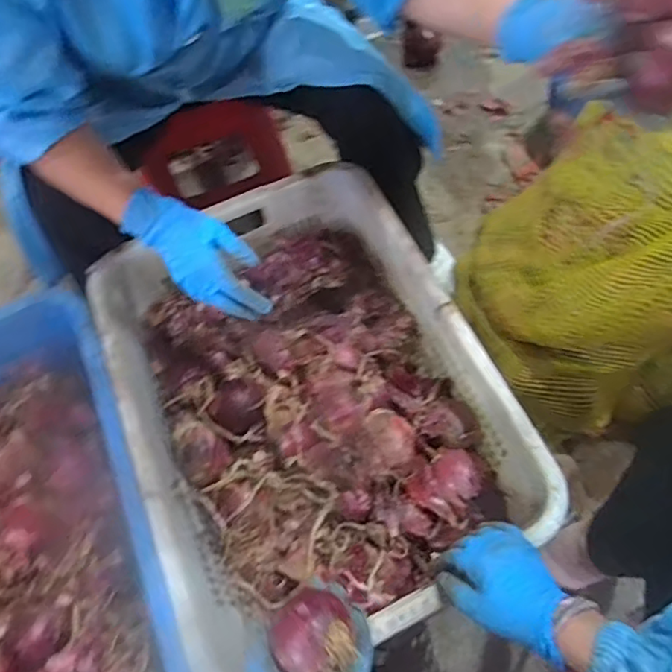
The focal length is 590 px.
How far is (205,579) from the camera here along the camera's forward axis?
28.29 inches

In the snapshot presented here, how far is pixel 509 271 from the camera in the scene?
0.837m

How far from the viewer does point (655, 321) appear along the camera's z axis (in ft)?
2.326

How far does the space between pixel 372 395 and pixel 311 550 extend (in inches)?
8.41

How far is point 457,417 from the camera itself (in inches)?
31.13

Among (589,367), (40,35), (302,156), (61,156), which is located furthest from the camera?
(302,156)

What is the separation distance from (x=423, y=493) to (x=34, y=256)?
23.47 inches

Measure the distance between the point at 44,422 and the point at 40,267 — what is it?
20.5 cm

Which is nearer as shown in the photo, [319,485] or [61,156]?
[61,156]

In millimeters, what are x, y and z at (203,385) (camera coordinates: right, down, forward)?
(-182, 67, 834)

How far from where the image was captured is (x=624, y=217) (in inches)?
26.48

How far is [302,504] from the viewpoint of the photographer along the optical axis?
81.8 centimetres

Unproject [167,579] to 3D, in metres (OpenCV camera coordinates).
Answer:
(-0.176, 0.255, 0.646)

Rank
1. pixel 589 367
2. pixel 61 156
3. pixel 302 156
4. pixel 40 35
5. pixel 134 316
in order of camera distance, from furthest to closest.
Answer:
pixel 302 156 → pixel 134 316 → pixel 589 367 → pixel 61 156 → pixel 40 35

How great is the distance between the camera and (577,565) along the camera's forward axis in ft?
2.552

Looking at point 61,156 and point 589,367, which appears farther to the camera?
point 589,367

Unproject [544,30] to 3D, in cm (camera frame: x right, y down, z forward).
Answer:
(20.0, -29.3, 53.2)

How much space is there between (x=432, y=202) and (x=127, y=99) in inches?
27.03

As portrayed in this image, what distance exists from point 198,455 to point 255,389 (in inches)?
4.82

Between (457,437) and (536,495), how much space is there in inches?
5.01

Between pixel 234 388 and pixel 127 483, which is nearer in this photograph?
pixel 127 483

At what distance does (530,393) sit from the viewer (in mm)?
825

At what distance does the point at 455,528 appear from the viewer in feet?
2.538
